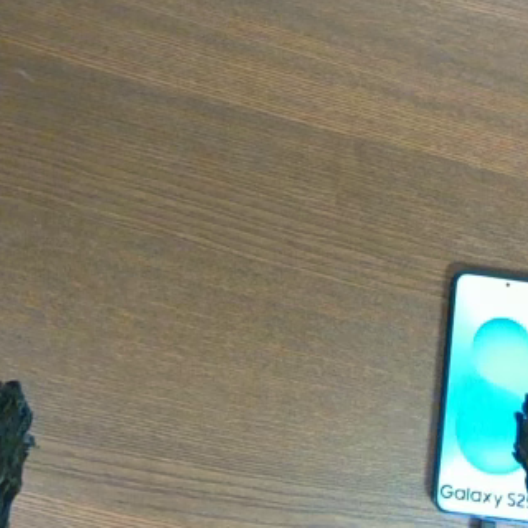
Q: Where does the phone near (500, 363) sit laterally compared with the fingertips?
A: Roughly 149 mm right.
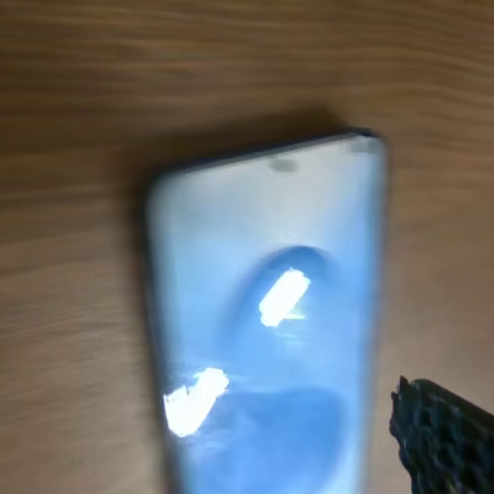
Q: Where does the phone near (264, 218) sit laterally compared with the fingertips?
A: Roughly 21 mm right.
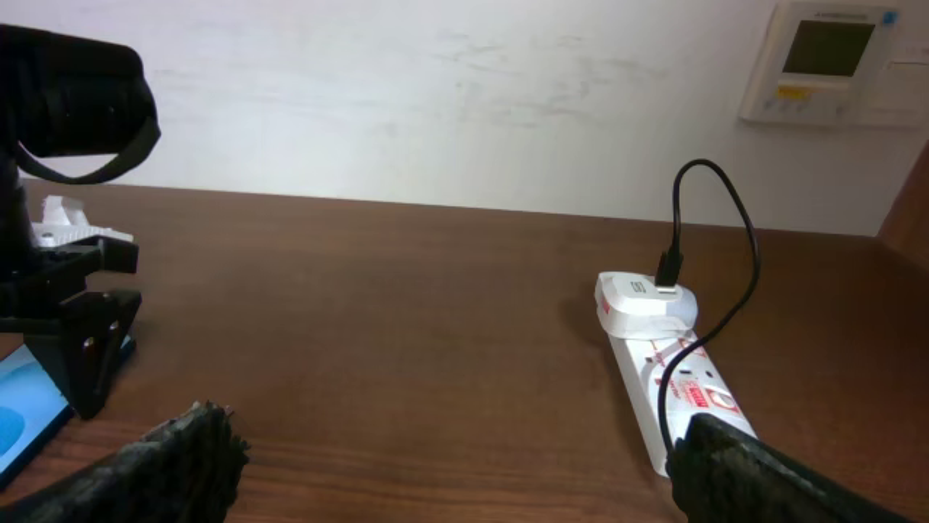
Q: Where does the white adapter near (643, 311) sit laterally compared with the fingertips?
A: Roughly 134 mm right.
